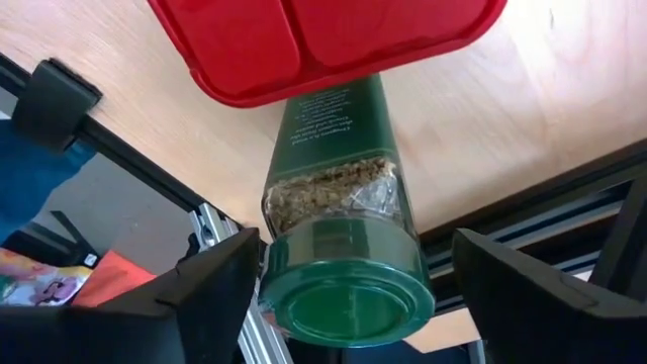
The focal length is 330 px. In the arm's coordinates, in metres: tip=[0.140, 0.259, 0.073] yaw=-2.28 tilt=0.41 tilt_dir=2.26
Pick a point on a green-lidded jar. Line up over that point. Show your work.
Green-lidded jar: pixel (347, 297)
Going straight down, the gripper lands at: (356, 240)
Gap right in the image ~ -0.003 m
Gap up in the image ~ 0.014 m (measured in the arm's xy plane; from this camera angle, the point appears below the landing spot)
Image right, in the arm's axes = (cos(yaw), sin(yaw)) = (cos(-2.28), sin(-2.28)) = (-0.651, -0.759)
Image up, in the arm's axes = (-sin(yaw), cos(yaw)) = (0.759, -0.651)
Move = gap right * image right + gap up * image up = -0.003 * (-0.651, -0.759) + 0.014 * (0.759, -0.651) = (0.013, -0.007) m
Goal = tip + move = (0.140, 0.259) + (0.013, -0.007) = (0.153, 0.252) m
Length of the move = sqrt(0.013**2 + (-0.007)**2) = 0.015 m
Lined up already (within 0.02 m)? 0.015 < 0.02, so yes
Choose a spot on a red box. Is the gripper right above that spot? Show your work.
Red box: pixel (268, 50)
Going straight down, the gripper lands at: (356, 240)
Gap right in the image ~ -0.021 m
Gap up in the image ~ 0.063 m
Image right, in the arm's axes = (cos(yaw), sin(yaw)) = (cos(-2.28), sin(-2.28)) = (-0.651, -0.759)
Image up, in the arm's axes = (-sin(yaw), cos(yaw)) = (0.759, -0.651)
Move = gap right * image right + gap up * image up = -0.021 * (-0.651, -0.759) + 0.063 * (0.759, -0.651) = (0.061, -0.025) m
Goal = tip + move = (0.140, 0.259) + (0.061, -0.025) = (0.201, 0.234) m
Length of the move = sqrt(0.061**2 + (-0.025)**2) = 0.066 m
Lined up (within 0.02 m)? 0.066 >= 0.02, so no
